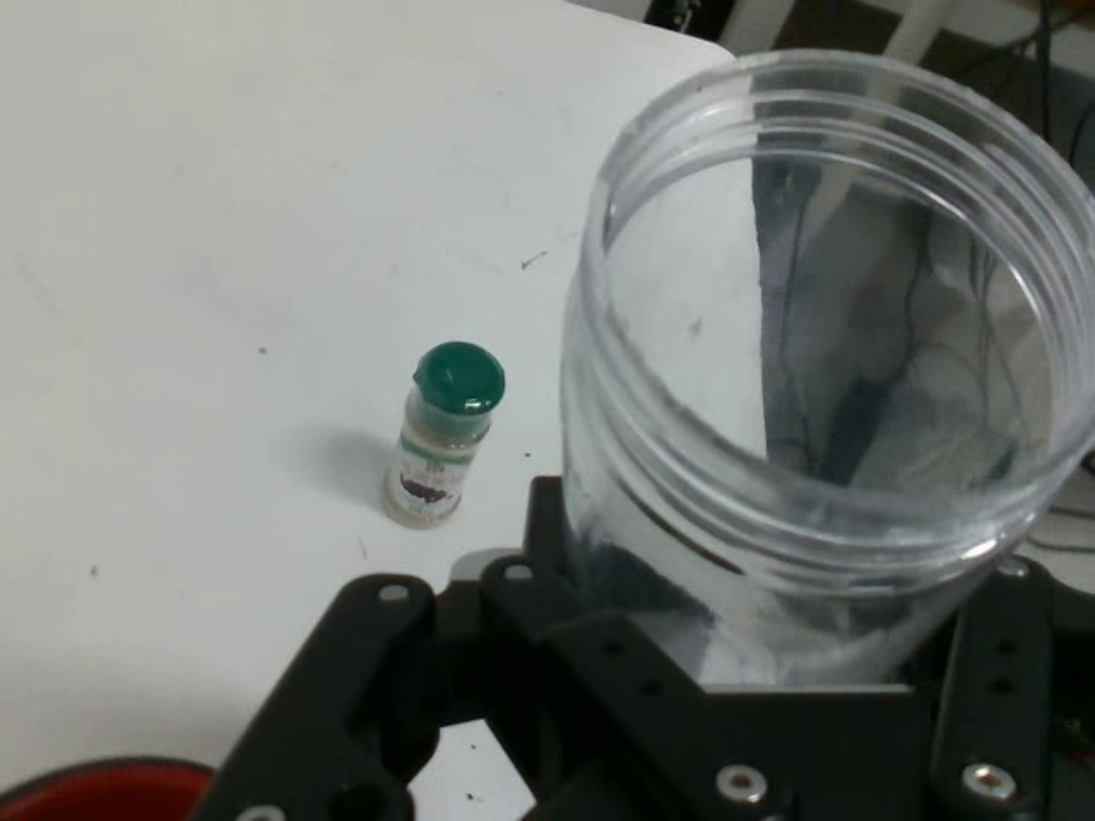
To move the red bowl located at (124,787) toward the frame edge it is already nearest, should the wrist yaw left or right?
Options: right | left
right
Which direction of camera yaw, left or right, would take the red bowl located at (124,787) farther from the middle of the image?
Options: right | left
right
